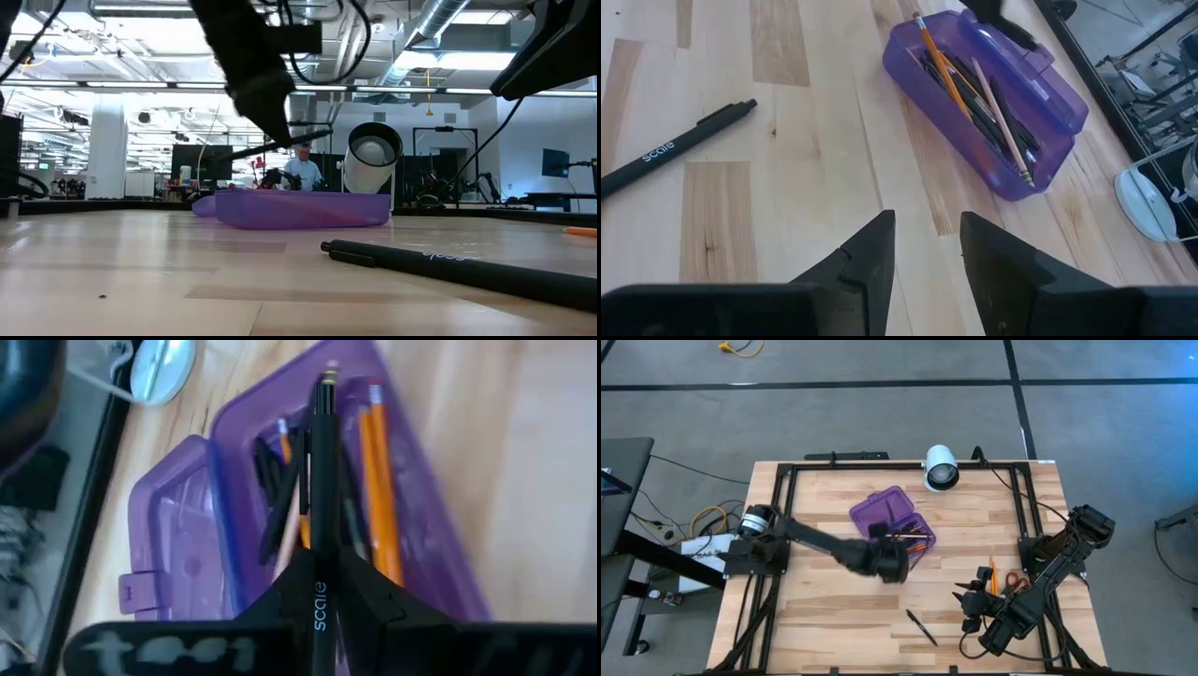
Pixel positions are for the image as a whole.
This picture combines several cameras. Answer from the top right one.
(1) Is the loose black pen at x=671, y=149 rightward of where the gripper currently is? True or false?
Solution: False
(2) Along the viewing direction, how far away is the loose black pen at x=671, y=149? Use a full sentence.
Solution: From where the picture was taken, the loose black pen at x=671, y=149 is about 7.4 inches away.
